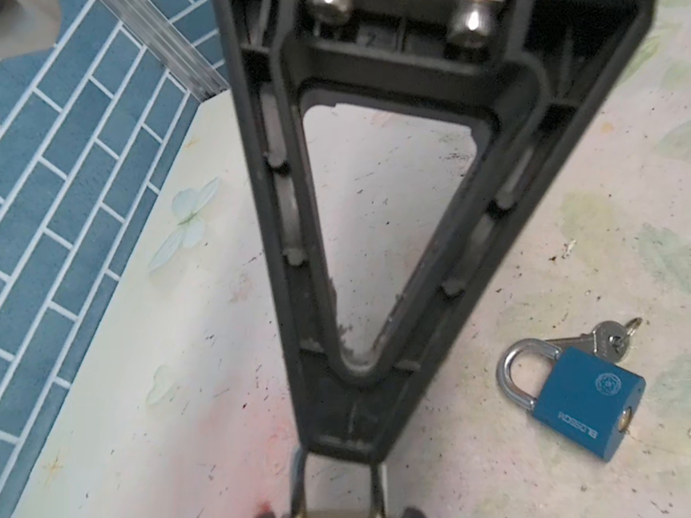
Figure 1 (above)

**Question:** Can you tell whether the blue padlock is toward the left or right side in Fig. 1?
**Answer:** Right.

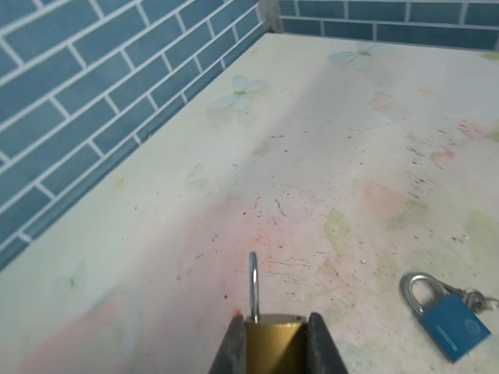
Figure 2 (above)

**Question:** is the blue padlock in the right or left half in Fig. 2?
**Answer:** Right.

